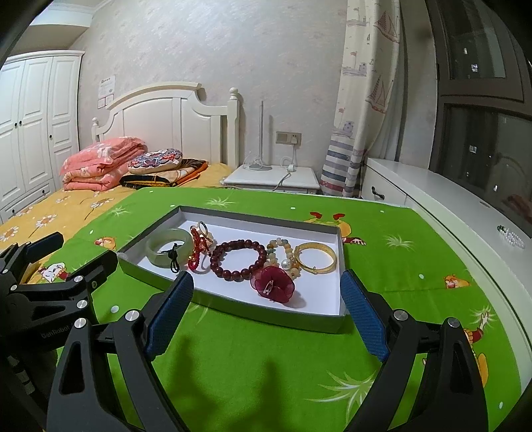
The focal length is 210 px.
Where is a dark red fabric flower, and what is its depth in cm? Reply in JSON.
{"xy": [273, 284], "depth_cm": 20.7}
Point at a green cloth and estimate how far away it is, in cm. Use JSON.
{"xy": [399, 266], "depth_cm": 26.7}
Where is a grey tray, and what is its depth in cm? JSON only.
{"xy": [233, 311], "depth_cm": 19.6}
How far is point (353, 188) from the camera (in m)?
0.931
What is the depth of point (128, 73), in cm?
115.3
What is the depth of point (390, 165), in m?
0.710
